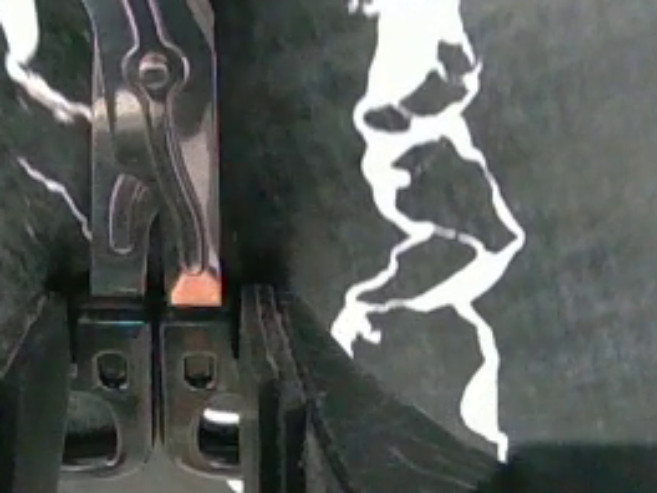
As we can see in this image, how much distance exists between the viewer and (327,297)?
0.15 metres

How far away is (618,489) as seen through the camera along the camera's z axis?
3.4 centimetres

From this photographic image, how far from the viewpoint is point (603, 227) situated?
0.15m

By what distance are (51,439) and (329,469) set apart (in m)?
0.05

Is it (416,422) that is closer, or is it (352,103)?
(416,422)

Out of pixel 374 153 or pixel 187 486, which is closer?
pixel 374 153

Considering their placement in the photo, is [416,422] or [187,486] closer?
[416,422]

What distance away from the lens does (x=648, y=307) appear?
0.534 feet

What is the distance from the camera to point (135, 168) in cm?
12.5

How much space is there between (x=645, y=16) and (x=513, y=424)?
0.09m

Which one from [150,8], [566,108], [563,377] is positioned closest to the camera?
[150,8]

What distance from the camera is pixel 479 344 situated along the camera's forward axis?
165mm

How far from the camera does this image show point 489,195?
14.0 centimetres

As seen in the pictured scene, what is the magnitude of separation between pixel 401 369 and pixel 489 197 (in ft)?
0.13

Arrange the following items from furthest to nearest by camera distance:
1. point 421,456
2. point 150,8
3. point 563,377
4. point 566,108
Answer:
point 563,377 → point 566,108 → point 150,8 → point 421,456

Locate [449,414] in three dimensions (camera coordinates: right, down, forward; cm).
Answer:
(2.1, 2.9, 17.9)

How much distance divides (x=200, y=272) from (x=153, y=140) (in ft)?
0.08

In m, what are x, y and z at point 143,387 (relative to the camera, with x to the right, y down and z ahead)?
(-0.029, 0.022, 0.150)

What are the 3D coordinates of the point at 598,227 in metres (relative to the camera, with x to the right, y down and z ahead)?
(0.039, -0.003, 0.148)

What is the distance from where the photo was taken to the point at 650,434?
190 mm

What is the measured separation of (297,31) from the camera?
0.12 m
